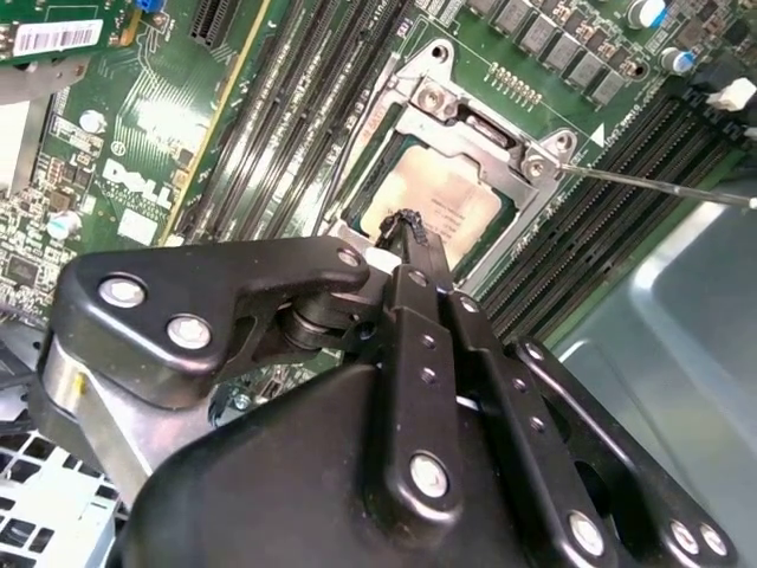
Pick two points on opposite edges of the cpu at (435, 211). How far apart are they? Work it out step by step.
Real span ≈ 4.4 cm
Edges: (387, 176), (477, 241)
Span in the image = sqrt((477 - 387)^2 + (241 - 176)^2) = 111 px
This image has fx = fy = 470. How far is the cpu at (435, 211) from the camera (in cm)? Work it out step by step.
Distance from the camera = focal length * real span / span in the image = 470 * 4.4 / 111 = 18.6 cm
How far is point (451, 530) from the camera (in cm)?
6.6
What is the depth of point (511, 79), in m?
0.161
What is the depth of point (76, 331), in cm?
6.8
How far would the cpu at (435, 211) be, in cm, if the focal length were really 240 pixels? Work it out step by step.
Distance from the camera = focal length * real span / span in the image = 240 * 4.4 / 111 = 9.5 cm
